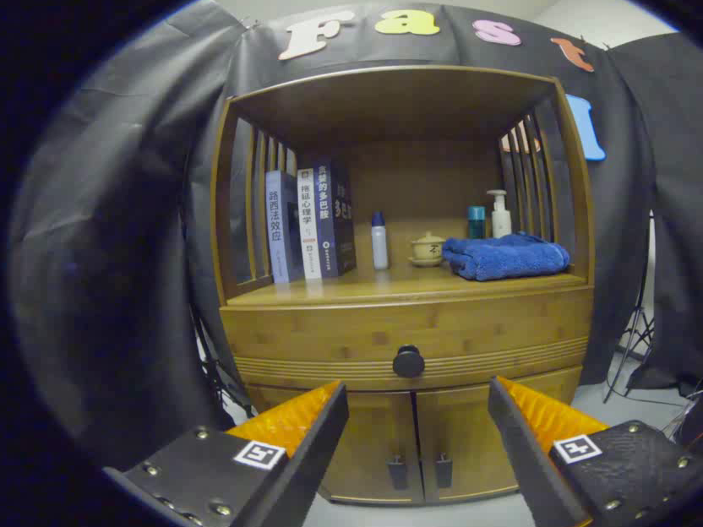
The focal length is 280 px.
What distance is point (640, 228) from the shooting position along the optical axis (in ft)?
1.817

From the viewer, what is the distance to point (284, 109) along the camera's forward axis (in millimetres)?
428

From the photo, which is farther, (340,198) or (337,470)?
(340,198)

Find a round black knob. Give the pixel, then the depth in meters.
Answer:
[408, 361], 0.294 meters

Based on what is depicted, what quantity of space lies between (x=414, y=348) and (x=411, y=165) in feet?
1.784

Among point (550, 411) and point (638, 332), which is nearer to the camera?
point (550, 411)

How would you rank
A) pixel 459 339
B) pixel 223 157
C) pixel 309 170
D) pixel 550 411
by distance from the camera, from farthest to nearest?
1. pixel 309 170
2. pixel 223 157
3. pixel 459 339
4. pixel 550 411

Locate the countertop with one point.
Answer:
(378, 288)

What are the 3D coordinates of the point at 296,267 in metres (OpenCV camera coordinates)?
(-0.116, 0.008, 0.569)

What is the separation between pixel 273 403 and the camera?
377mm

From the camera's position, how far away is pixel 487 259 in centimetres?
34.9

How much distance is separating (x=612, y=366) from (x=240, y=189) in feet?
6.042

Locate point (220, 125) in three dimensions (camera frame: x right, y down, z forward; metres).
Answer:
(-0.228, -0.251, 0.352)

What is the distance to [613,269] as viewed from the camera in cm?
61.7

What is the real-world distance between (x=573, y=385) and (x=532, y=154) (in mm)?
502

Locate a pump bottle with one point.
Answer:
(499, 213)

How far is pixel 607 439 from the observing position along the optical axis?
0.040m

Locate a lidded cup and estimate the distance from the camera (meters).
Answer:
(427, 248), 0.557 meters

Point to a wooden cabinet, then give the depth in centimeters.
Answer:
(345, 320), 33.7 centimeters

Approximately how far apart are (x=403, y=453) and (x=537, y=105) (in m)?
0.763

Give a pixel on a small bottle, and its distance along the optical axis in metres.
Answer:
(378, 241), 0.585 metres

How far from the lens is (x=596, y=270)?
0.635m

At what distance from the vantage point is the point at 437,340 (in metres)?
0.318
